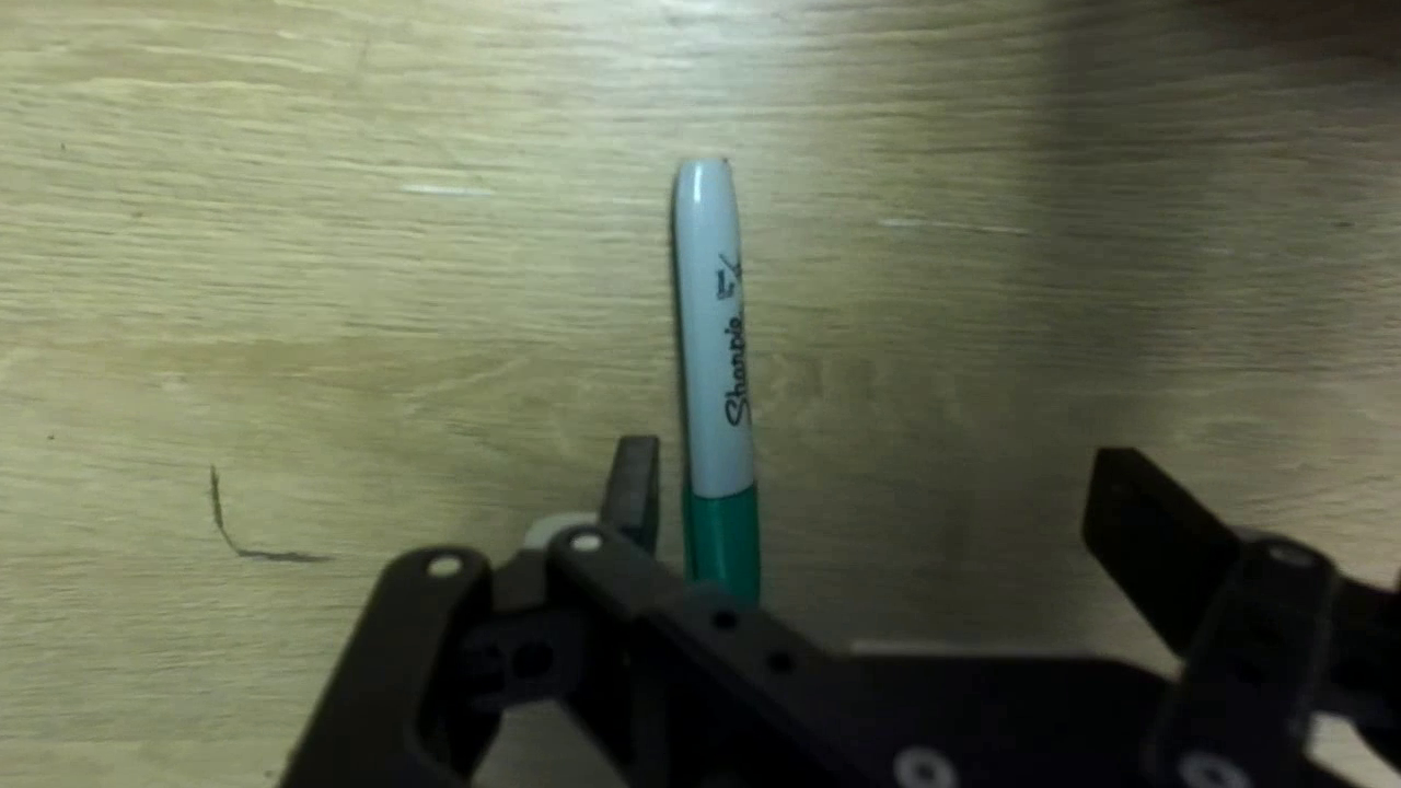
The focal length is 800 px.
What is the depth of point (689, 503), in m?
0.227
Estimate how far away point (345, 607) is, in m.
0.239
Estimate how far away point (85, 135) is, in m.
0.194
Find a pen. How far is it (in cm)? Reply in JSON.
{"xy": [722, 499], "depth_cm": 22.0}
